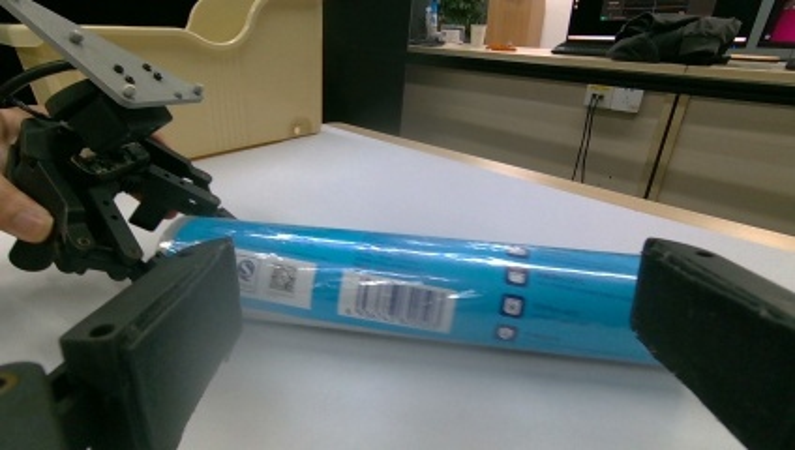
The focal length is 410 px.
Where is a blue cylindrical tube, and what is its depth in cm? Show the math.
Position in the image: (507, 295)
Endpoints: (404, 335), (414, 236)
Size in the image = √((414 − 404)² + (335 − 236)²) = 100 px
Real size ≈ 5.3 cm
Depth = focal length × real size / size in the image = 410 × 5.3 / 100 = 21.7 cm
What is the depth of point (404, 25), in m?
1.290
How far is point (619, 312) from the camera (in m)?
0.197
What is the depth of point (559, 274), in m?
0.205
